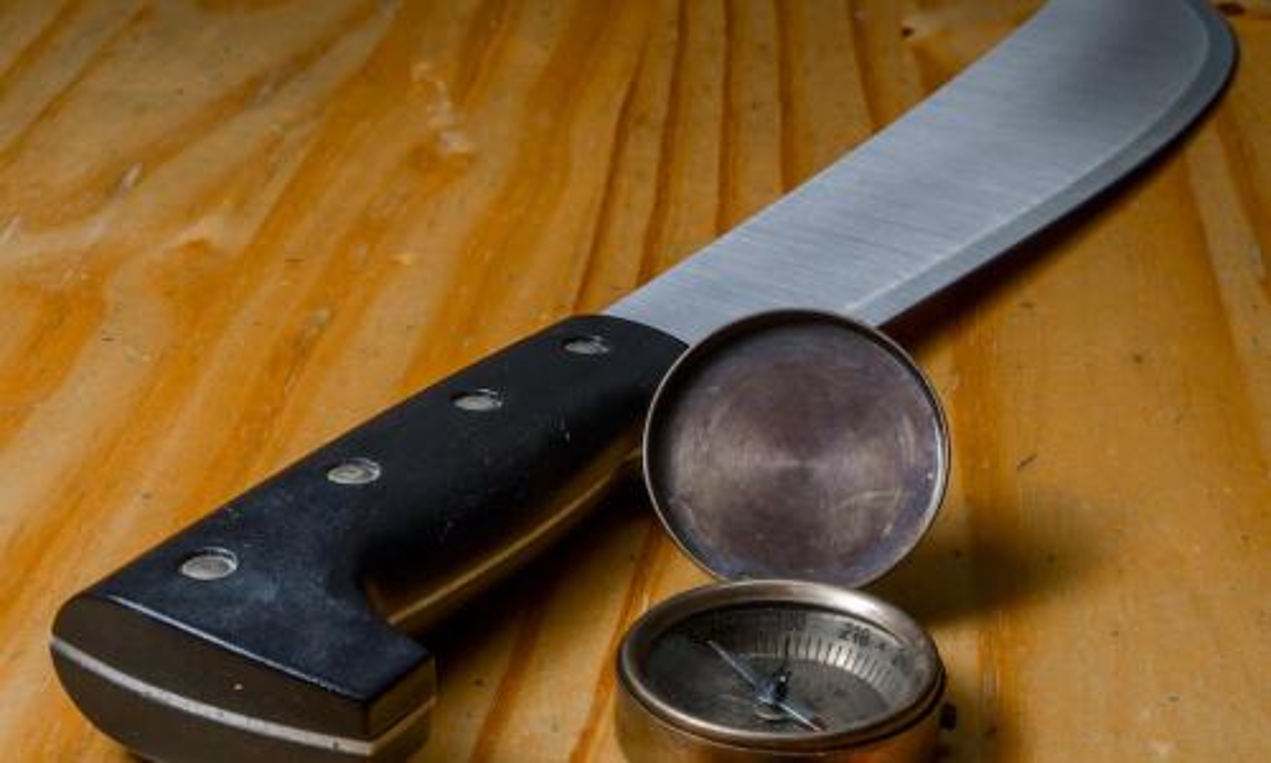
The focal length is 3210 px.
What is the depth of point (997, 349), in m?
0.599
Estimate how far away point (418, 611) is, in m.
0.467
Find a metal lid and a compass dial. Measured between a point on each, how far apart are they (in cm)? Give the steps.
Metal lid: pixel (796, 451), depth ≈ 49.4 cm
Compass dial: pixel (781, 665), depth ≈ 46.9 cm
Offset in the image plane ≈ 3.1 cm
Depth offset = 49.4 - 46.9 = 2.5 cm
Straight-line distance = √(offset in the image plane² + depth offset²) = √(3.1² + 2.5²) = 4.0 cm
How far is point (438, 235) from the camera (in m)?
0.653
